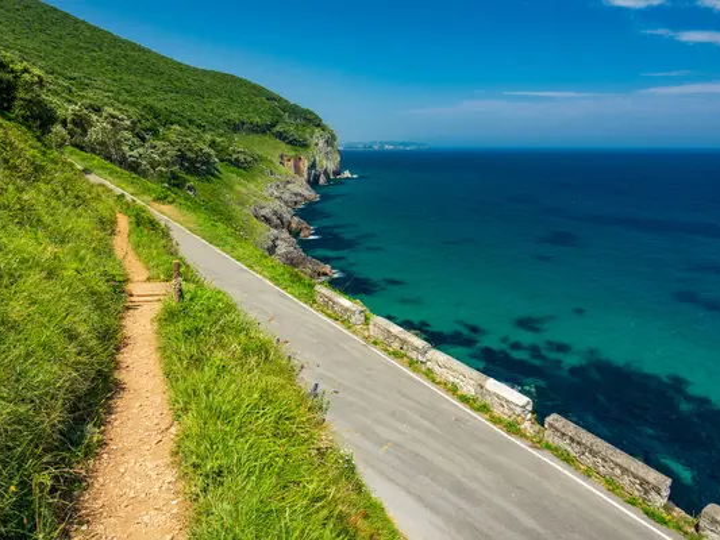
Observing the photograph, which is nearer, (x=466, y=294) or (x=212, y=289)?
(x=212, y=289)

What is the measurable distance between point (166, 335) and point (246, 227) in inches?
1376

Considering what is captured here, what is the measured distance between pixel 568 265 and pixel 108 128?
2146 inches

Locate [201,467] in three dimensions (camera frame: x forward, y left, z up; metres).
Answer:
(5.76, 2.36, -2.95)

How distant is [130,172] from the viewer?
39587 millimetres

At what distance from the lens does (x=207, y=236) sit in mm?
27338

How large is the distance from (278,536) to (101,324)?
20.9ft

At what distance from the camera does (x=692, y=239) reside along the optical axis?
60.4 metres

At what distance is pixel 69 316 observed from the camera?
736cm

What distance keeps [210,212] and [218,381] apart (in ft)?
109

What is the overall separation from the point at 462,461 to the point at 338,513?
5.02 m

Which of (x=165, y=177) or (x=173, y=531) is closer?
(x=173, y=531)

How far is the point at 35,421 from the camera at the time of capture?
16.6 ft

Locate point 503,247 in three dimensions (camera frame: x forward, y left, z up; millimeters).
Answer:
(56172, -20906, 3237)

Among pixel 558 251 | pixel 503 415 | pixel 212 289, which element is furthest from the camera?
pixel 558 251

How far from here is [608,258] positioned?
51363 mm

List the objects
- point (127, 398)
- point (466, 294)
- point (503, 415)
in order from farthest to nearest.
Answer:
1. point (466, 294)
2. point (503, 415)
3. point (127, 398)

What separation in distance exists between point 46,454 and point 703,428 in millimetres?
29376

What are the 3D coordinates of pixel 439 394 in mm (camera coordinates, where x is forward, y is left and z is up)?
(12353, -2561, -4008)

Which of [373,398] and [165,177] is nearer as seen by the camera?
[373,398]

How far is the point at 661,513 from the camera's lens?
29.0 ft

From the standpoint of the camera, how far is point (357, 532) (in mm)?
6319

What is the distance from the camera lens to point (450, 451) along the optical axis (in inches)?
399
